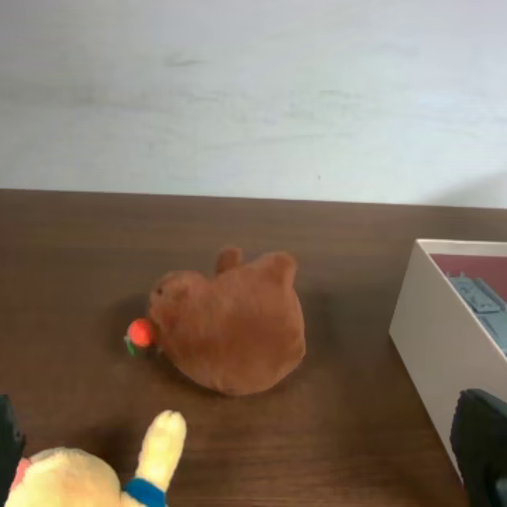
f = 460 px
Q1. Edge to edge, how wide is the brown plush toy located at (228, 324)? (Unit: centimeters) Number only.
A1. 10.8

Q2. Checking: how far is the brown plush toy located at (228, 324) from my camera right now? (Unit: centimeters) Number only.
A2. 29.7

